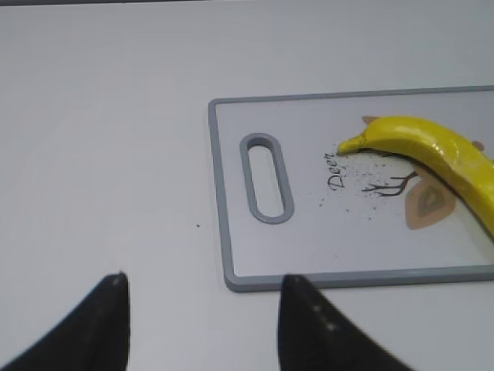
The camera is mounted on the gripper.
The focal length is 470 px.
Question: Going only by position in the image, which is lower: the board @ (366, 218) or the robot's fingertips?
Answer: the robot's fingertips

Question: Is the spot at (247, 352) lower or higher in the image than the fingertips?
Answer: lower

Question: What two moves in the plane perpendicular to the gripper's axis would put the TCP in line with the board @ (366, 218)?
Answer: 14.5 cm right, 9.8 cm down

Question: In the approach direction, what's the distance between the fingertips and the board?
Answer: 27.2 cm

